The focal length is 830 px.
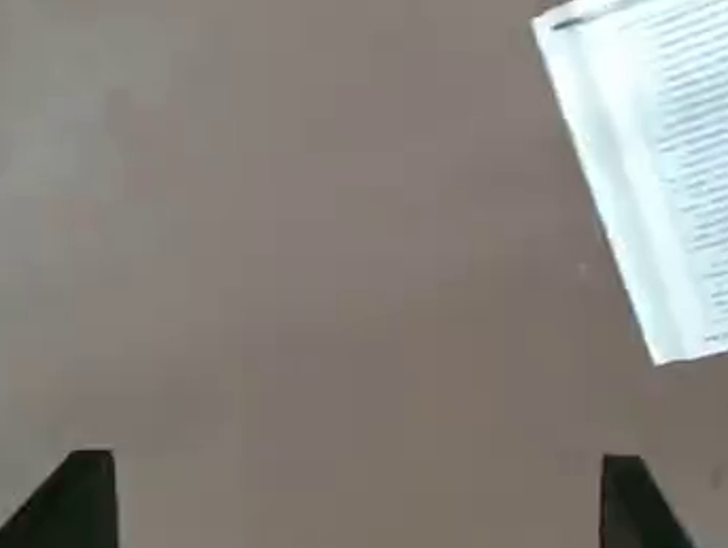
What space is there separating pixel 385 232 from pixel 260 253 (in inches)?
3.12

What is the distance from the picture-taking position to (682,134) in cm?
47.4

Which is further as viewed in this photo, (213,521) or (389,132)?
(213,521)

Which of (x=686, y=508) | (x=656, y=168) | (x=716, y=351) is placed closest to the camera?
(x=656, y=168)

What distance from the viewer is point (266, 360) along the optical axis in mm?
539

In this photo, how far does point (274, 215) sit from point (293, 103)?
2.78 inches

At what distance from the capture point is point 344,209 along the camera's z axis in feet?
1.68

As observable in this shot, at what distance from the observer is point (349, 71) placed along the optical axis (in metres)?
0.49

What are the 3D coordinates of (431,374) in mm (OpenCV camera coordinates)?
(45, 65, 541)

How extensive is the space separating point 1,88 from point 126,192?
9.6 cm

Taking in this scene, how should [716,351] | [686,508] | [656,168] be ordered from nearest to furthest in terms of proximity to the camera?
[656,168] < [716,351] < [686,508]

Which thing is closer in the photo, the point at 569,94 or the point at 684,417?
the point at 569,94

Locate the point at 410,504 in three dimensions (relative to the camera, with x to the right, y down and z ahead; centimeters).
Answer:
(3.2, 15.3, 56.5)

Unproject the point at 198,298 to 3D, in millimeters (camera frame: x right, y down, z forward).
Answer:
(-104, 15, 529)

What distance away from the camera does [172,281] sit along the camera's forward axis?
20.72 inches

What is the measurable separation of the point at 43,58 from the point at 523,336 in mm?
342

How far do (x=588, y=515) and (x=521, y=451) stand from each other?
67 millimetres

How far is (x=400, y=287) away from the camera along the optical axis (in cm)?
52.6

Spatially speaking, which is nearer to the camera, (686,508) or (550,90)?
(550,90)

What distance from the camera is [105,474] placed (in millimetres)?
149

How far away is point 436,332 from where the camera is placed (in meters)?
0.53

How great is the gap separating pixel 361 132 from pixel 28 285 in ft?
0.76

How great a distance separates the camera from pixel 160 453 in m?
0.56
